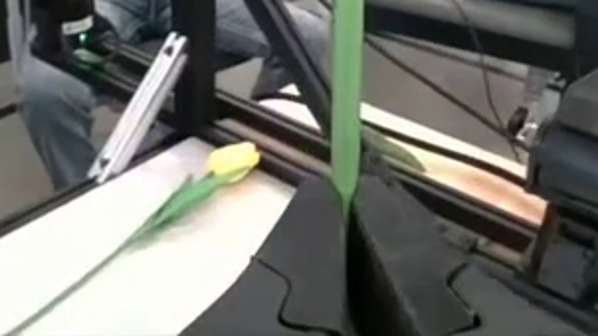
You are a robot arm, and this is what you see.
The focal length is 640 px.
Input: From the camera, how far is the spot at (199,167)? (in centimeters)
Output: 59.7cm
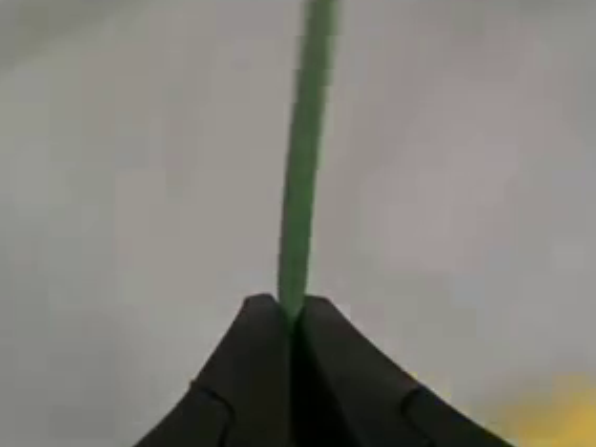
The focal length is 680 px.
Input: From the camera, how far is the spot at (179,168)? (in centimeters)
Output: 23.4cm
